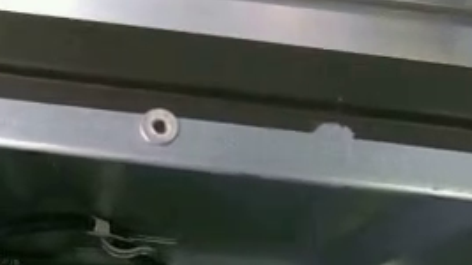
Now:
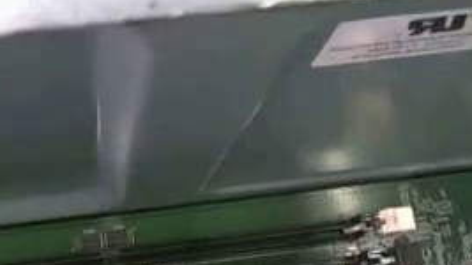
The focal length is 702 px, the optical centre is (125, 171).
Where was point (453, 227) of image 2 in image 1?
out of view
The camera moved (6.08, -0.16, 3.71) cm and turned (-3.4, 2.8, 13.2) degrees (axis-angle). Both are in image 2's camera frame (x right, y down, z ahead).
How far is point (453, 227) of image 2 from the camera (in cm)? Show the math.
In image 1: out of view, so can't triangulate
Depth ≈ 20.8 cm
